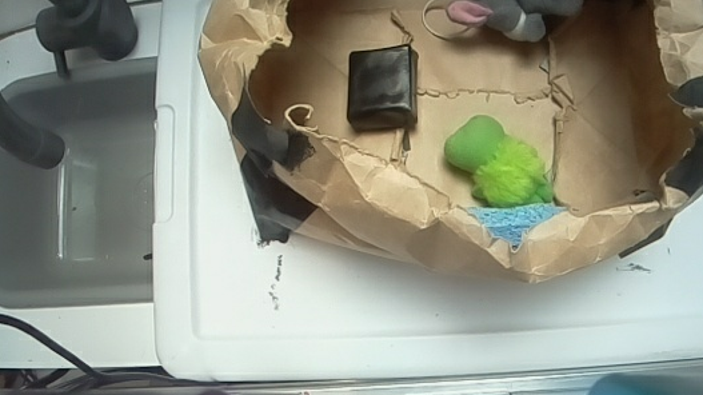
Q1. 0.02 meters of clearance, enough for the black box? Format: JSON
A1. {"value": false}

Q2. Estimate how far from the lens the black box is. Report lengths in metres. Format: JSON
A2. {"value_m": 0.272}

